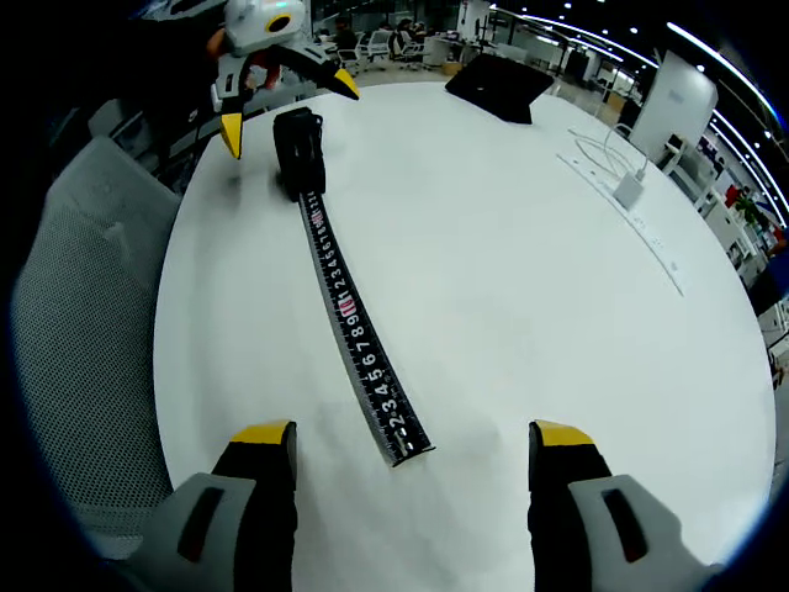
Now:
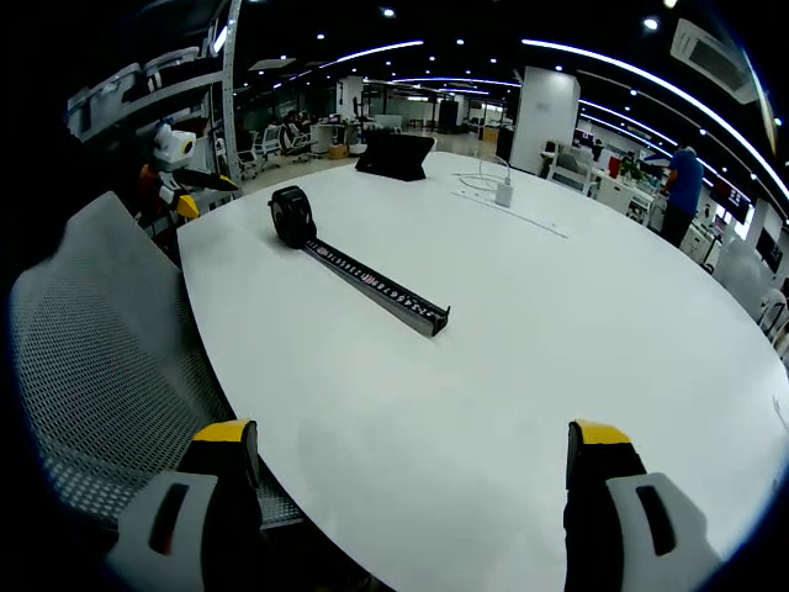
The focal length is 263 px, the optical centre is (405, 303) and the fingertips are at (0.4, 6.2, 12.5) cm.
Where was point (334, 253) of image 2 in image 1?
[330, 224]
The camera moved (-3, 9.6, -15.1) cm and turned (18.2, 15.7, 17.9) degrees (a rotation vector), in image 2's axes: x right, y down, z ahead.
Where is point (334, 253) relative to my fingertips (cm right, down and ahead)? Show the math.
Same point in image 1: (330, 224)
Lens distortion: small
Without the rotation = (330, 224) rotated by (-18.2, -15.7, -17.9) degrees = (237, 346)
Shift in x = 237 - 334 = -97 px
Pixels from centre = 237 - 405 = -168 px
Depth = (focal length * move right - pixels from centre * move ahead) / shift = (263 * (-3) - (-168) * (-15.1)) / (-97) = (-789 - 2536.8) / (-97) = -3325.8 / (-97) = 34.3 cm
Right of the camera: about -9.6 cm
Down from the camera: about -6.8 cm
From the fingertips = (right, down, depth) - fingertips = (-9.6, -6.8, 34.3) - (0.4, 6.2, 12.5) = (-10.0, -13.0, 21.8) cm
Between the fingers? no
